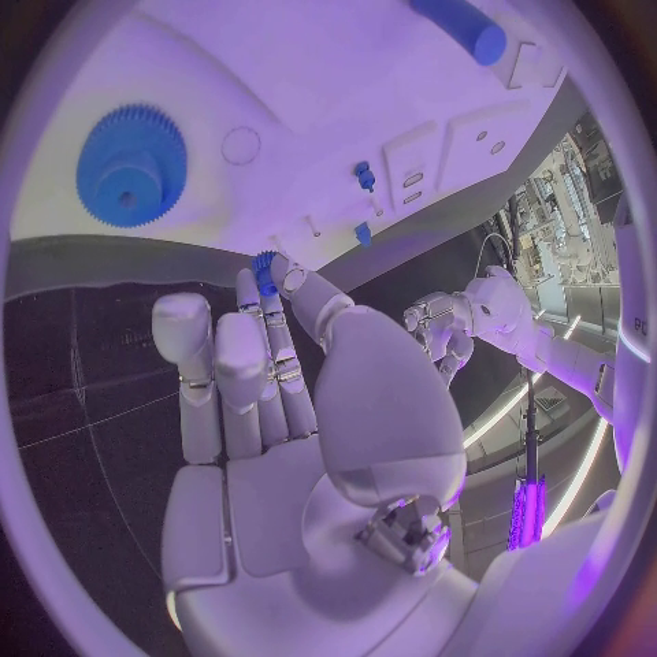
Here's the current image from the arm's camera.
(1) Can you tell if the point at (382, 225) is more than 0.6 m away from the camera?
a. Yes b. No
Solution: b.
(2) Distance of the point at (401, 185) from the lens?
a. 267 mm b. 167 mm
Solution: b.
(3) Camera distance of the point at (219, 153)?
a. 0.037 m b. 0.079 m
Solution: b.
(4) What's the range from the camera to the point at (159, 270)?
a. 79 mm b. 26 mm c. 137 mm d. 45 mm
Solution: c.
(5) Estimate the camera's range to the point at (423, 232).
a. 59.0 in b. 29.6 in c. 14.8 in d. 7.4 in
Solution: c.
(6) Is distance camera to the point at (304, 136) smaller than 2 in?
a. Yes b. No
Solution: b.
